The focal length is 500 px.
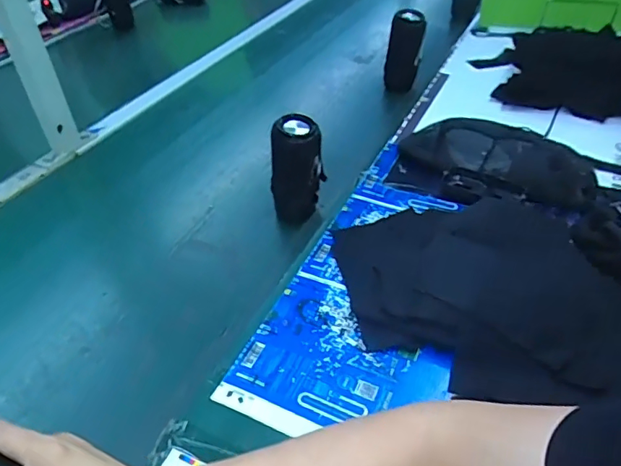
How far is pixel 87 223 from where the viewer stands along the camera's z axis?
917 mm

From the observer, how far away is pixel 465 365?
19.55 inches

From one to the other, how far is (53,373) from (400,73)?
771mm

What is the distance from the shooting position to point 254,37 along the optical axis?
4.272ft

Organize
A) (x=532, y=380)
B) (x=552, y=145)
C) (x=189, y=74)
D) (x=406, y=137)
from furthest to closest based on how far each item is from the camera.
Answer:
(x=189, y=74) > (x=406, y=137) > (x=552, y=145) > (x=532, y=380)

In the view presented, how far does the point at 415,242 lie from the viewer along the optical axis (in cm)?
59.1

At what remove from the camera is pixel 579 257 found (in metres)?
0.578

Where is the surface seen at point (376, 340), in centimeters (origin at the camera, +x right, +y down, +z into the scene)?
(6.9, 11.4, 53.7)

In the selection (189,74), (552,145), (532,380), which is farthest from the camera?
(189,74)

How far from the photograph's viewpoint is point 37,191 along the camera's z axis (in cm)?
86.4

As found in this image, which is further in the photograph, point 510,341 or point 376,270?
point 376,270

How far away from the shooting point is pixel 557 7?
99.5 centimetres

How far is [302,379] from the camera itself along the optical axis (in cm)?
50.7

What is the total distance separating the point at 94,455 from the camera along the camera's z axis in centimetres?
36.4

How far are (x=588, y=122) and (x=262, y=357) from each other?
2.168 ft

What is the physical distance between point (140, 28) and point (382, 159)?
3.400 feet

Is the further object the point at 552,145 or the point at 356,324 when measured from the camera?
the point at 552,145

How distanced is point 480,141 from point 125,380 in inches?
22.04

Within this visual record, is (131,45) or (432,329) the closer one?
(432,329)

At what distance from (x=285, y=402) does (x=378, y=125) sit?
696 mm

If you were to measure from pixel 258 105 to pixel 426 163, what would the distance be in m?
0.389

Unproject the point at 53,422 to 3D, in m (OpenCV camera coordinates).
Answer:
(-0.252, 0.187, 0.476)

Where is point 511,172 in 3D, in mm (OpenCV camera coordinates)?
(273, -82, 701)
